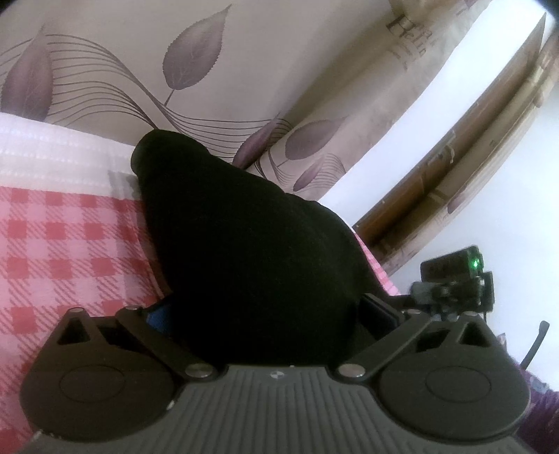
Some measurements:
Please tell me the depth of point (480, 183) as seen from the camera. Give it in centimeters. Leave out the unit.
102.8

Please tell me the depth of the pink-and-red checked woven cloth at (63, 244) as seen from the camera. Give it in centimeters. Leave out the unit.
10.6

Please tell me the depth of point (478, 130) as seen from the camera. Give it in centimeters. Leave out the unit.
89.7

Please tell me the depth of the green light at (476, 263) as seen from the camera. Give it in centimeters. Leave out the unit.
26.0

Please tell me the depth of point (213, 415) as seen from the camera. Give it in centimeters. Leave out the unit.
4.4

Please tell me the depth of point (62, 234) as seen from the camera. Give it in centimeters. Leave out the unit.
10.8

